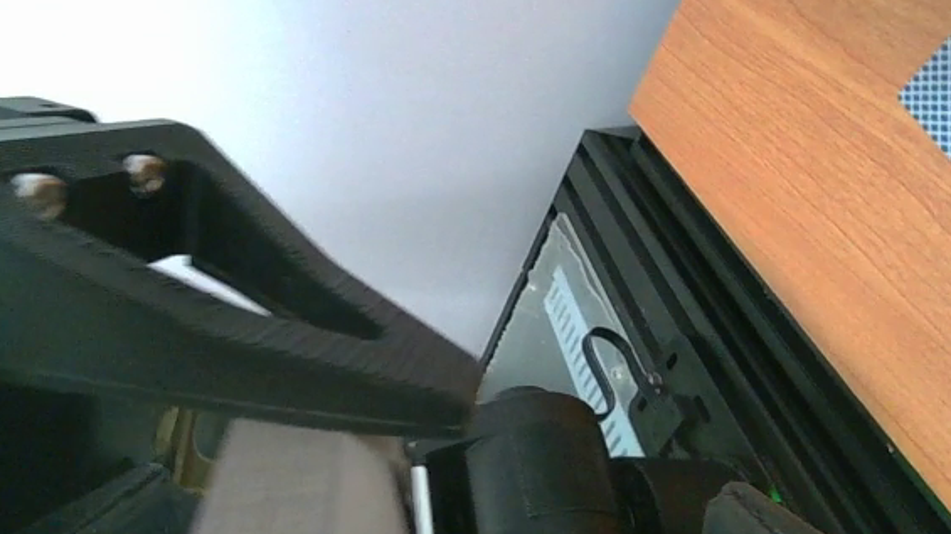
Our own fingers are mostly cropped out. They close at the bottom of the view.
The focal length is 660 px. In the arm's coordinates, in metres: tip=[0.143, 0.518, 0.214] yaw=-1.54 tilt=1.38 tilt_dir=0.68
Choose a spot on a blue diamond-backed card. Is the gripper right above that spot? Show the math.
Blue diamond-backed card: at (938, 95)
Spot straight below the gripper: (447, 512)
Offset right in the image ≈ -0.027 m (as if seen from straight overhead; perspective puts the point's pixel right of the landing spot)
Offset up in the image ≈ 0.155 m
Image right, in the arm's axes = (cos(yaw), sin(yaw)) = (cos(-1.54), sin(-1.54)) = (0.031, -1.000)
Image up, in the arm's axes = (-sin(yaw), cos(yaw)) = (1.000, 0.031)
Move = offset right * image right + offset up * image up = -0.027 * (0.031, -1.000) + 0.155 * (1.000, 0.031) = (0.154, 0.032) m
Goal = tip + move = (0.143, 0.518) + (0.154, 0.032) = (0.297, 0.550) m
Distance to move = sqrt(0.154^2 + 0.032^2) = 0.157 m
Lined up (within 0.02 m)? 0.157 >= 0.02, so no
